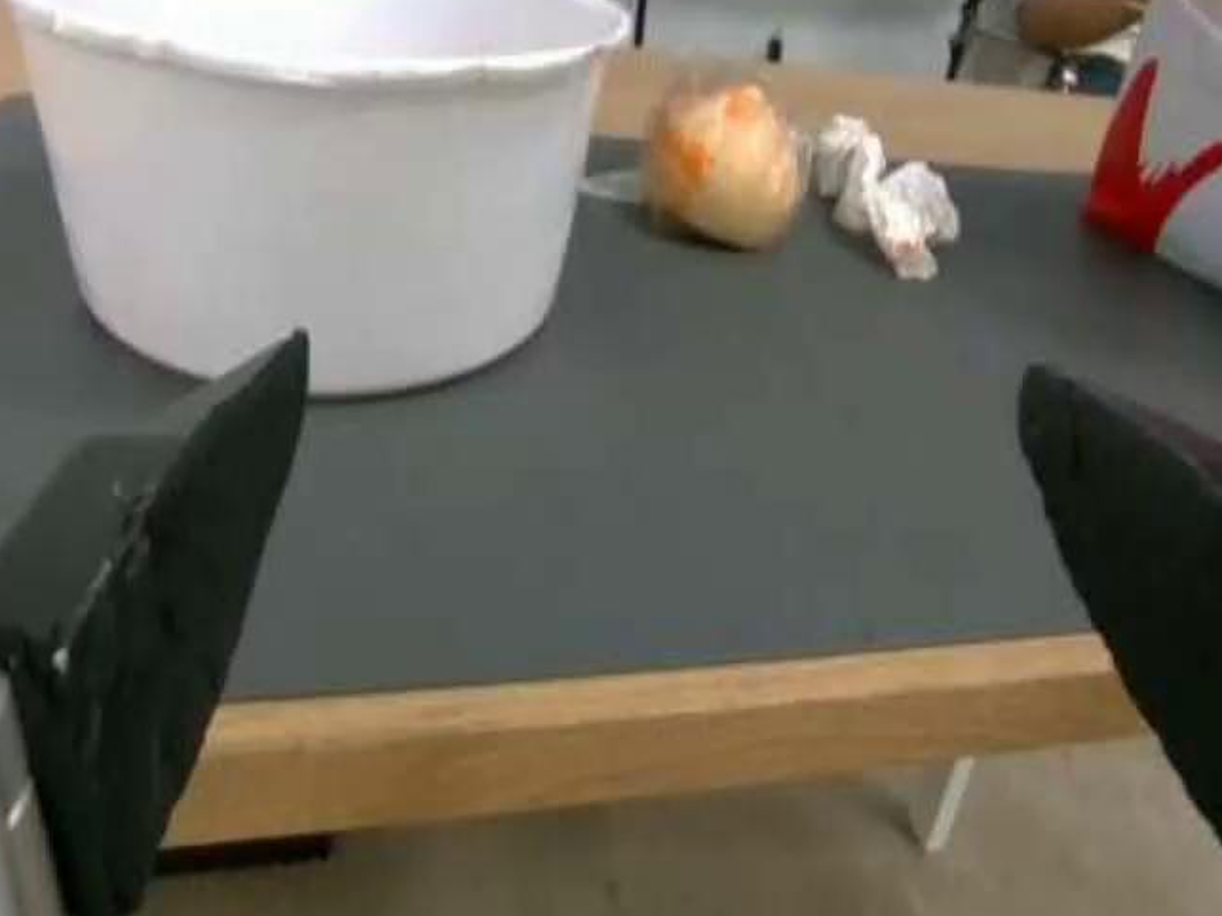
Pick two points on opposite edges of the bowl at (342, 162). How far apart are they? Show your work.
Real size ≈ 18.5 cm
Edges: (40, 124), (577, 193)
Size in pixels = sqrt((577 - 40)^2 + (193 - 124)^2) = 541 px
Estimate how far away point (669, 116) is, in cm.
48.0
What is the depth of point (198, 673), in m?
0.098
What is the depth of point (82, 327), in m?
0.345
